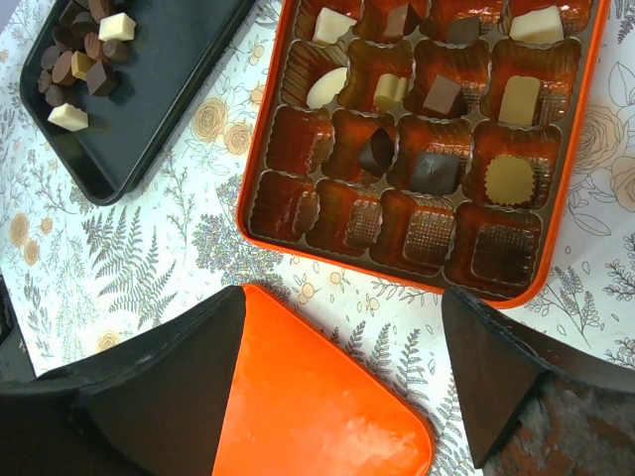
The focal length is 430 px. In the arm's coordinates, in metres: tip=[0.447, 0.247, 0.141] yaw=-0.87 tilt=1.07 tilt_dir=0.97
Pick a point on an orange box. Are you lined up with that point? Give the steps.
Orange box: pixel (254, 189)
Where the gripper would land if it went straight down: (439, 296)
Error right in the image ≈ -0.103 m
Error up in the image ≈ 0.069 m
Image right, in the arm's axes = (cos(yaw), sin(yaw)) = (cos(-0.87), sin(-0.87)) = (0.645, -0.764)
Image up, in the arm's axes = (-sin(yaw), cos(yaw)) = (0.764, 0.645)
Move = error right × image right + error up × image up = -0.103 × (0.645, -0.764) + 0.069 × (0.764, 0.645) = (-0.014, 0.123) m
Target = tip + move = (0.447, 0.247) + (-0.014, 0.123) = (0.433, 0.370) m
Length of the move = √((-0.014)² + 0.123²) = 0.124 m
Lined up (within 0.02 m)? 0.124 ≥ 0.02, so no
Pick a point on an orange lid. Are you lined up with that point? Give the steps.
Orange lid: pixel (317, 398)
Where the gripper would land if it went straight down: (439, 296)
Error right in the image ≈ -0.086 m
Error up in the image ≈ -0.068 m
Image right, in the arm's axes = (cos(yaw), sin(yaw)) = (cos(-0.87), sin(-0.87)) = (0.645, -0.764)
Image up, in the arm's axes = (-sin(yaw), cos(yaw)) = (0.764, 0.645)
Move = error right × image right + error up × image up = -0.086 × (0.645, -0.764) + (-0.068) × (0.764, 0.645) = (-0.107, 0.022) m
Target = tip + move = (0.447, 0.247) + (-0.107, 0.022) = (0.340, 0.269) m
Length of the move = √((-0.107)² + 0.022²) = 0.109 m
Lined up (within 0.02 m)? 0.109 ≥ 0.02, so no
